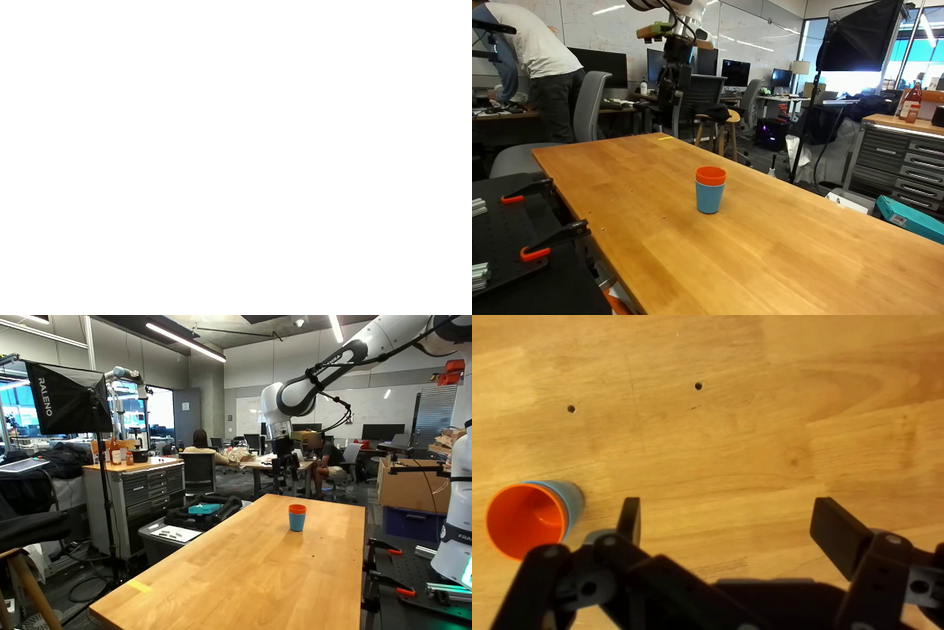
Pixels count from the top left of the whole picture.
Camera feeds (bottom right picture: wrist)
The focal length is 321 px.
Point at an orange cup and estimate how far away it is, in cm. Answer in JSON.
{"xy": [521, 525], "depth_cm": 36.3}
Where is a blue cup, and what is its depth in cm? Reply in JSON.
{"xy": [574, 498], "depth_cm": 36.8}
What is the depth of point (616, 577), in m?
0.10
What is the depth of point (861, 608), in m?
0.07
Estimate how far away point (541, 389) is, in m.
0.40
